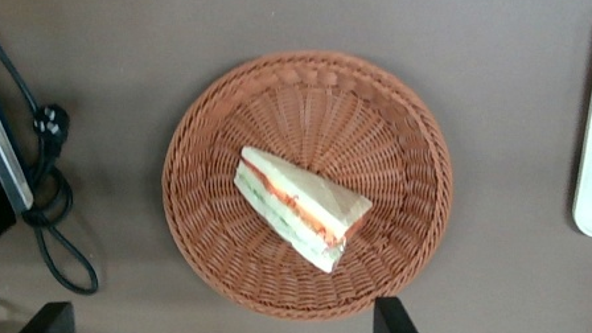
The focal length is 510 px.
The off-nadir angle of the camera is 19°.
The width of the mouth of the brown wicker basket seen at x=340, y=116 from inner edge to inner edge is 0.27 metres.
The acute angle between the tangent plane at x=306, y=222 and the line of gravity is 46°.
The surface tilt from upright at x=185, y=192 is 30°.
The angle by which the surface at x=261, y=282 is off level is 56°.
